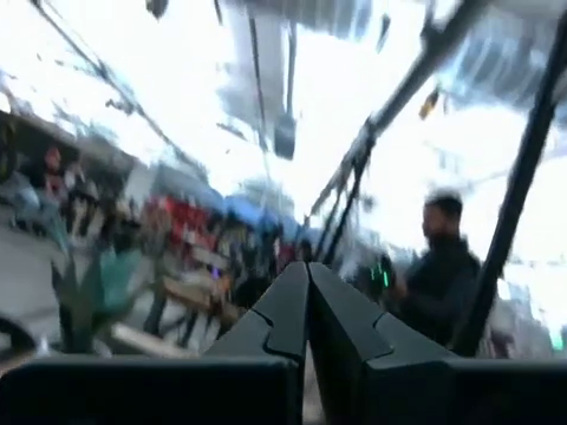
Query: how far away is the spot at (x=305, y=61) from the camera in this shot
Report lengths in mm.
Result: 3370 millimeters.
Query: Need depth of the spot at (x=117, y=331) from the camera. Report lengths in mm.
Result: 872 millimeters.
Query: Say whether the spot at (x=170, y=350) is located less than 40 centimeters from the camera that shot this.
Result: No.
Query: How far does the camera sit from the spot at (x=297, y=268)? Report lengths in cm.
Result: 10.0 centimeters.
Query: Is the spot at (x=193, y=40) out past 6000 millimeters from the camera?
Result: No.
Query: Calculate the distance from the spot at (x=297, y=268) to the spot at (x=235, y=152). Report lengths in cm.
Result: 473.3 centimeters.
